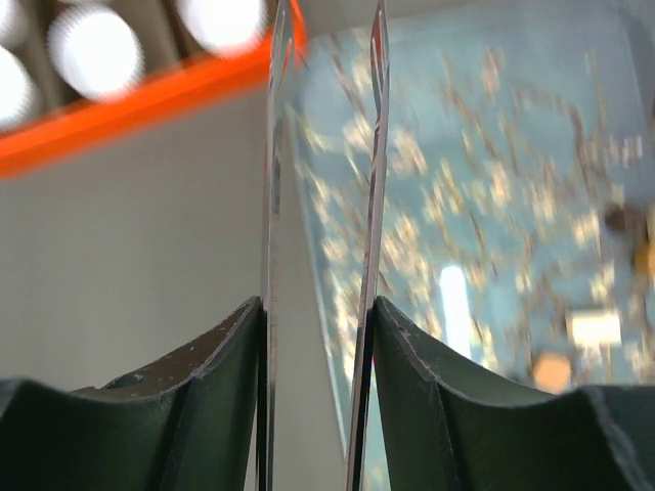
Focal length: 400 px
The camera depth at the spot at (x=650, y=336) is 0.326 m.
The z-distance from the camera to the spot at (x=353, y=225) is 0.343 m.
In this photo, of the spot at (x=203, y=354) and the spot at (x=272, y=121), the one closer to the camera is the spot at (x=203, y=354).
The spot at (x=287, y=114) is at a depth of 0.348 m.
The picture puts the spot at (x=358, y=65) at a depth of 0.346 m.
